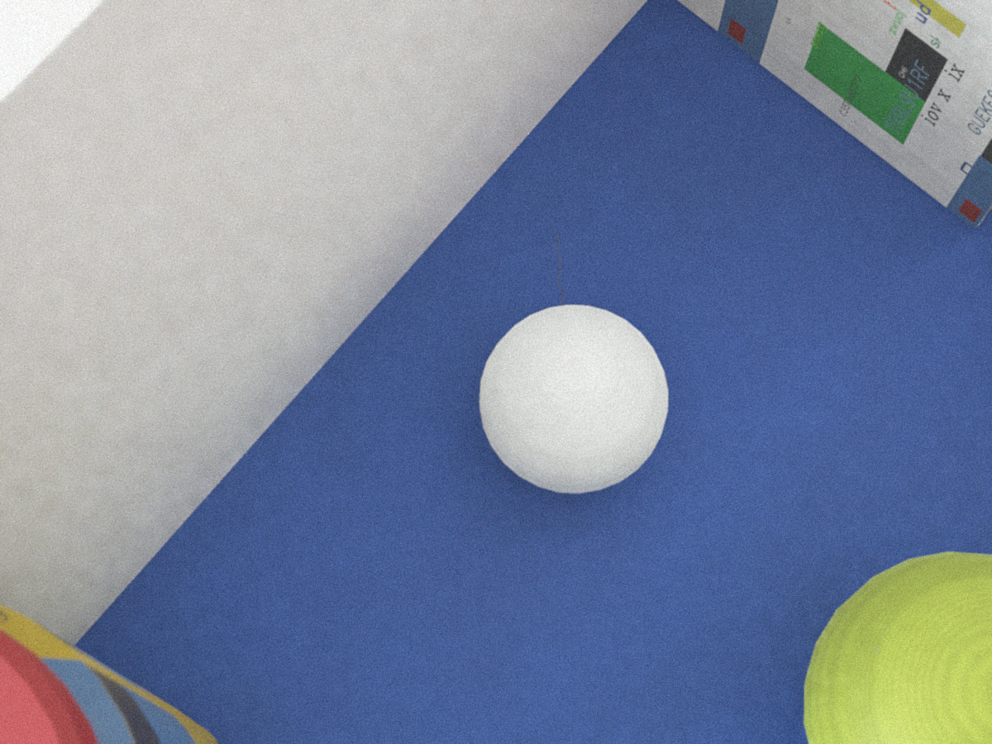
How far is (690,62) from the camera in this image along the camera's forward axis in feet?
1.26

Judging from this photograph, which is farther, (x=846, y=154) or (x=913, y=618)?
(x=846, y=154)

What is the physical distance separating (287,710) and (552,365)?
93 millimetres

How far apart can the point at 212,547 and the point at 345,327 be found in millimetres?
57

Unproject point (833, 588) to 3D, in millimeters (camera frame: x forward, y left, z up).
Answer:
(344, -73, -47)

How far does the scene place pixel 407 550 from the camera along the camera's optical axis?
1.137ft

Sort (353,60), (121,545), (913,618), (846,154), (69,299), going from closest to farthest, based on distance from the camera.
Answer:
(69,299) < (353,60) < (913,618) < (121,545) < (846,154)

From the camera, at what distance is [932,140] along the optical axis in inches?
13.96

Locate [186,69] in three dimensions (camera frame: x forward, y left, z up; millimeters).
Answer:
(224, 44, 43)

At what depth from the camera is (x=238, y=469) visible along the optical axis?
35.2 centimetres

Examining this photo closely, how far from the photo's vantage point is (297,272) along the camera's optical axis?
31.0 cm

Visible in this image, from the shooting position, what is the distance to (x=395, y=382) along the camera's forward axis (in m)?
0.36

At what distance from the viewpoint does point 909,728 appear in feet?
0.93

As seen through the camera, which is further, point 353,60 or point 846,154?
point 846,154

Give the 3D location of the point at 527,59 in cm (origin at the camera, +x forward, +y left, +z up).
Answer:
(34.3, -0.7, 6.8)

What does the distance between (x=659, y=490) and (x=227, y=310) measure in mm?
110

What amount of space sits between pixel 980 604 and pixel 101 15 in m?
0.19

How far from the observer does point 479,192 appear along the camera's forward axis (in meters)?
0.37

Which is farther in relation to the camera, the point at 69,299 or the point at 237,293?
the point at 237,293

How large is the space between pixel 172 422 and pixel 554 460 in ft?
0.25

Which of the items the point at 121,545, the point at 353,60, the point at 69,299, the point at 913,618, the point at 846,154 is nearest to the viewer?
the point at 69,299

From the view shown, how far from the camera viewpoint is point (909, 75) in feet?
1.12

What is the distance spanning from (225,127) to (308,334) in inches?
3.86
